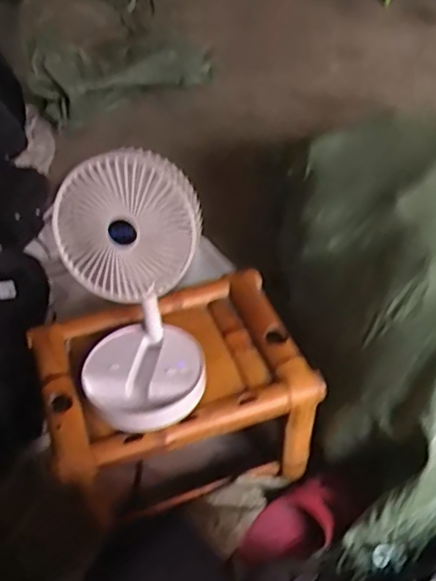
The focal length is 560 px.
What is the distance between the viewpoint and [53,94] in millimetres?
1786

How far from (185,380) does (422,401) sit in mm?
288

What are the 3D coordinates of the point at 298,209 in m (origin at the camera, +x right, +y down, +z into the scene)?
(0.147, -0.147, 1.065)

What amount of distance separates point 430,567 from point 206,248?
725 mm

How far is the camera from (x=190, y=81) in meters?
2.10

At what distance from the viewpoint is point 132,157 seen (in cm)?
60.0

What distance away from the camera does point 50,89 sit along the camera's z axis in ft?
5.77

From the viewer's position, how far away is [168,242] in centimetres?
63.5

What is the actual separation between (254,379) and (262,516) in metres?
0.21

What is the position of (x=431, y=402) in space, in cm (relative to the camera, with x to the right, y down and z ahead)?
(24.8, 13.1, 66.5)

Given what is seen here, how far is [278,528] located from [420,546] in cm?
19.3

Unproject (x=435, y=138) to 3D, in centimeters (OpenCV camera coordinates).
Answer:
(34.9, -24.3, 96.1)

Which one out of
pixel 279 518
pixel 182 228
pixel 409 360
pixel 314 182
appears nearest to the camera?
pixel 182 228

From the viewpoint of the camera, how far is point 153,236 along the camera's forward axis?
2.071ft

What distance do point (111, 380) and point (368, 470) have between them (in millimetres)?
369

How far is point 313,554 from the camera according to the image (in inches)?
30.70

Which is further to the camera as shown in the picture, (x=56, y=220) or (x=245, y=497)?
(x=245, y=497)

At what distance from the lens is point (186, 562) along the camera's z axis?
0.36 metres

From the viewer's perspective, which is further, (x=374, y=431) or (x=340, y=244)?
(x=340, y=244)

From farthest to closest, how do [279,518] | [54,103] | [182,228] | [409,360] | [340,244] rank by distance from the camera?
[54,103], [340,244], [279,518], [409,360], [182,228]

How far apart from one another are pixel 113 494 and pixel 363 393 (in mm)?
453

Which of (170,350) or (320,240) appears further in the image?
(320,240)

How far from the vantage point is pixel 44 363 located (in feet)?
2.61
